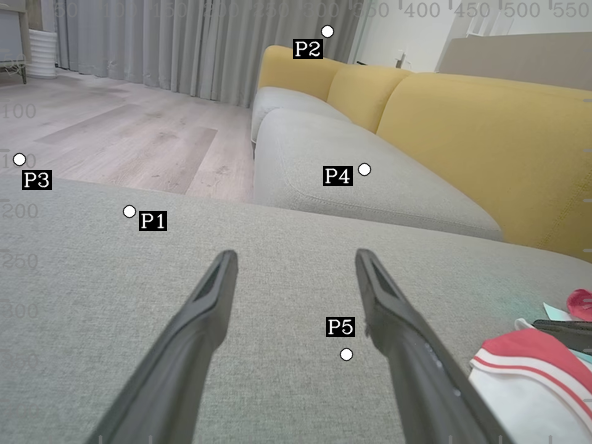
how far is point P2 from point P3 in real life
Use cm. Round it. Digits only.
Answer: 311
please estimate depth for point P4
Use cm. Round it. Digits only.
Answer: 74
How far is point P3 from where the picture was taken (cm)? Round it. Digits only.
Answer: 115
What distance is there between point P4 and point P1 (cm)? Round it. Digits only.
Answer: 56
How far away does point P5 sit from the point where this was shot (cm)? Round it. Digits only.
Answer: 20
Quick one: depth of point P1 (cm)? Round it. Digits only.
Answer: 32
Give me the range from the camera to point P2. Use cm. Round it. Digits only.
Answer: 327
